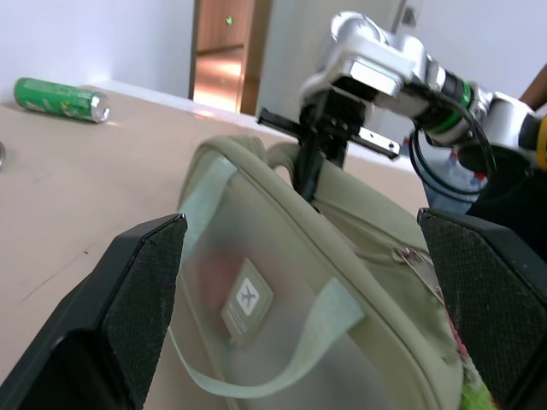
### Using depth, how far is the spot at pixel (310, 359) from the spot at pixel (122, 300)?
The 3D distance between the spot at pixel (310, 359) and the spot at pixel (122, 300) comes to 0.117 m.

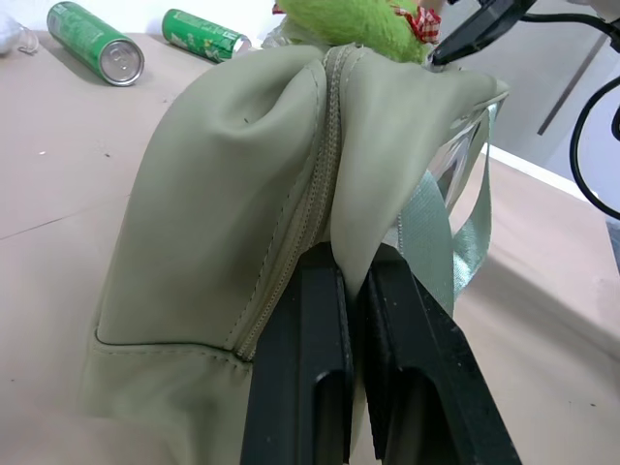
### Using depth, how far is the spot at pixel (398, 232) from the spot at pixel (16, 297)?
The 3D distance between the spot at pixel (398, 232) and the spot at pixel (16, 297) comes to 0.192 m.

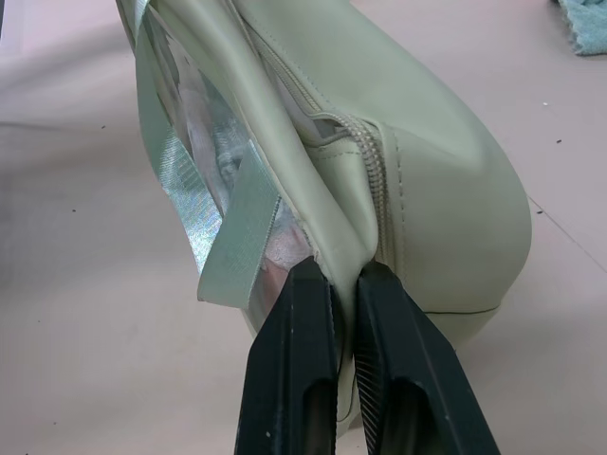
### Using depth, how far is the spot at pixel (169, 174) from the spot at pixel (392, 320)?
The 3D distance between the spot at pixel (169, 174) and the spot at pixel (392, 320) comes to 0.163 m.

